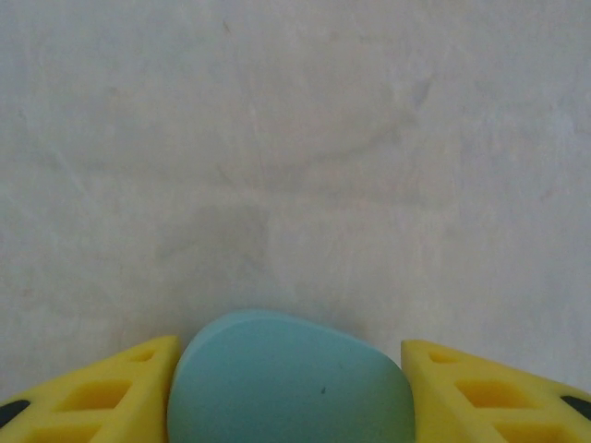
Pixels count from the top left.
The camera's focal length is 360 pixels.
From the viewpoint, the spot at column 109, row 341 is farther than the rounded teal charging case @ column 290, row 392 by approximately twenty-two millimetres.
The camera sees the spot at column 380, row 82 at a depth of one hundred thirteen millimetres.
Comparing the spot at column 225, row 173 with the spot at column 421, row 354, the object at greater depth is the spot at column 225, row 173.
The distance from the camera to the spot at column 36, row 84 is ninety-four millimetres.
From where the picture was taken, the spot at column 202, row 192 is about one hundred one millimetres away.
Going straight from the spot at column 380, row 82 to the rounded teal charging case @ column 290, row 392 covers ninety-three millimetres.
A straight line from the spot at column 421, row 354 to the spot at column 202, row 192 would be sixty-nine millimetres long.
